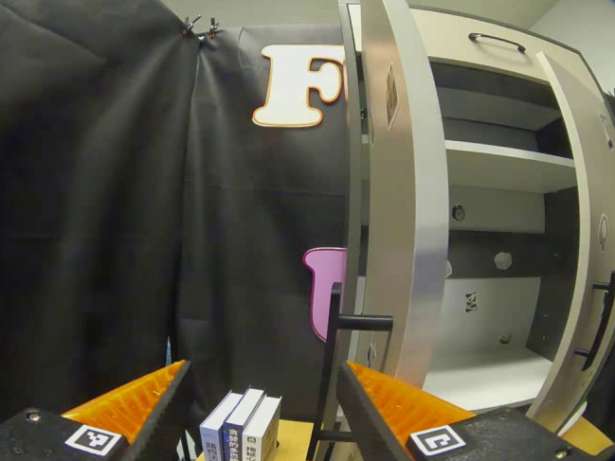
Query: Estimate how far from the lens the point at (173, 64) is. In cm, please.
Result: 59.7 cm
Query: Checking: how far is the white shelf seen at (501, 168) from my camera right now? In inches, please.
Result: 17.2 in
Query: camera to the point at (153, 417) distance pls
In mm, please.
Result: 80 mm
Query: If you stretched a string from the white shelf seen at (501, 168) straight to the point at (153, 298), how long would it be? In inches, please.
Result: 27.6 in
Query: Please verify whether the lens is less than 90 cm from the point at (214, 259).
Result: yes
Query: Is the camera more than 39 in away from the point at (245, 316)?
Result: no
